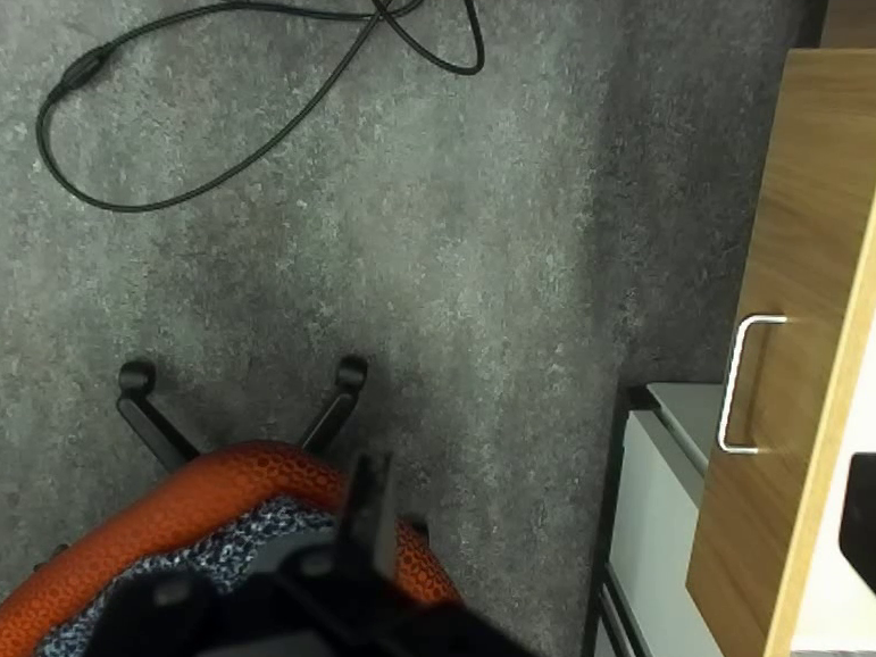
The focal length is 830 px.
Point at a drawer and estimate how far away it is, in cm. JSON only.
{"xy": [854, 97], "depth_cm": 49.9}
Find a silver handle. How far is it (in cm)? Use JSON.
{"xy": [753, 318], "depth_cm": 58.0}
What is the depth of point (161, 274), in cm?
135.8
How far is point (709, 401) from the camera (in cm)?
137.2
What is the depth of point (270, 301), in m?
1.385
